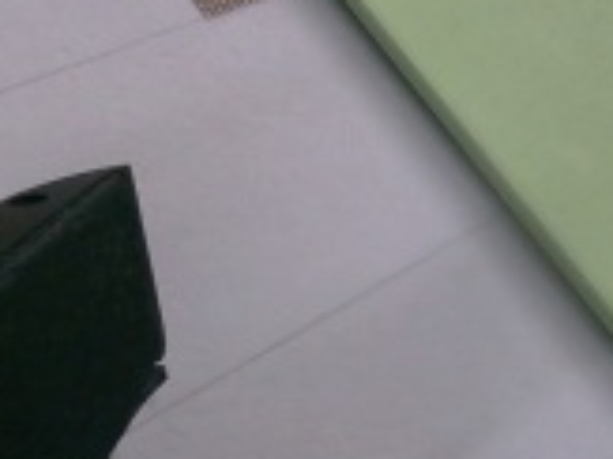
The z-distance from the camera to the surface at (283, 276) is 200 mm.
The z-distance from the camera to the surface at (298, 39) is 237 mm.
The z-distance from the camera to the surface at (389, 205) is 211 mm.
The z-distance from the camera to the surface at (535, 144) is 218 mm.
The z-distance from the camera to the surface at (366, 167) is 216 mm.
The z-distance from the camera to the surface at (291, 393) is 185 mm.
